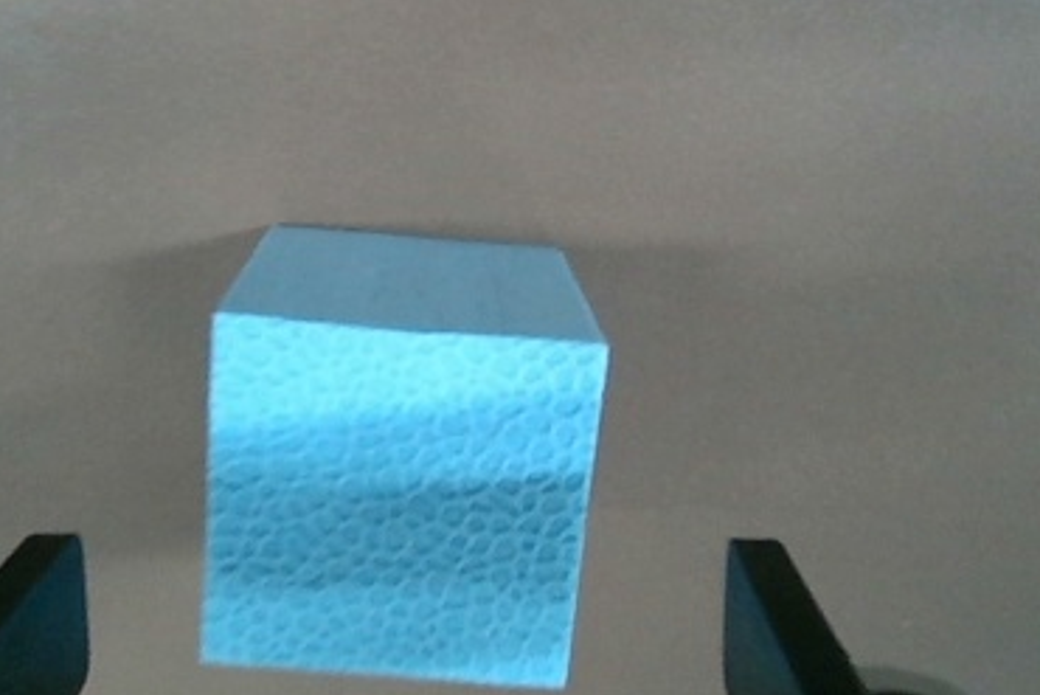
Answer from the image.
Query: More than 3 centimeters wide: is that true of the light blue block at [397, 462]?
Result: Yes.
